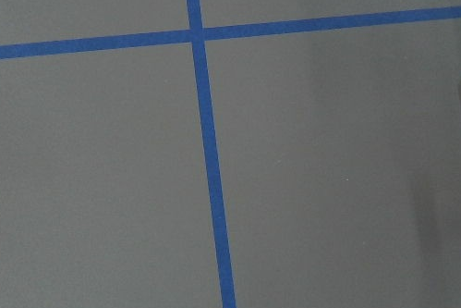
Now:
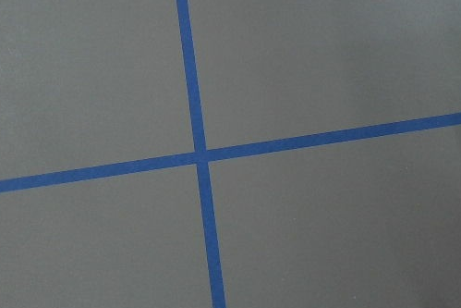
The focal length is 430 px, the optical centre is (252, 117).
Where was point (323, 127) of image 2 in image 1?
[325, 11]
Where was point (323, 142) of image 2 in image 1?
[324, 27]
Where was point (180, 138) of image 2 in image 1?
[175, 15]
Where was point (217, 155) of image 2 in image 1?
[214, 35]
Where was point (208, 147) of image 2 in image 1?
[204, 26]
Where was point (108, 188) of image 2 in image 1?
[98, 62]
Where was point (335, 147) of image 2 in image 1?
[336, 33]
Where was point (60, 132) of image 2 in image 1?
[43, 0]
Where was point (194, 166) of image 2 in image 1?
[189, 44]
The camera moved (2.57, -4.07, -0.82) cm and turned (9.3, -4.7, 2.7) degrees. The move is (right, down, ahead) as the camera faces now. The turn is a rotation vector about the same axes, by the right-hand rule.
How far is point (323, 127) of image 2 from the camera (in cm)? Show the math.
Match in image 1: (325, 11)
Lens distortion: small
Corrected for the turn = (325, 11) rotated by (-9.3, 4.7, -2.7) degrees = (356, 78)
Disparity in y = 78 - 127 = -49 px
Pixels from centre = 78 - 117 = -39 px
Depth = (focal length * move down - pixels from centre * move ahead) / disparity = (430 * (-4.07) - (-39) * (-0.82)) / (-49) = (-1750.1 - 31.98) / (-49) = -1782.08 / (-49) = 36.4 cm
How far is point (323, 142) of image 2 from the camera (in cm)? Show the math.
Match in image 1: (324, 27)
Lens distortion: small
Corrected for the turn = (324, 27) rotated by (-9.3, 4.7, -2.7) degrees = (356, 93)
Disparity in y = 93 - 142 = -49 px
Pixels from centre = 93 - 117 = -24 px
Depth = (focal length * move down - pixels from centre * move ahead) / disparity = (430 * (-4.07) - (-24) * (-0.82)) / (-49) = (-1750.1 - 19.68) / (-49) = -1769.78 / (-49) = 36.1 cm
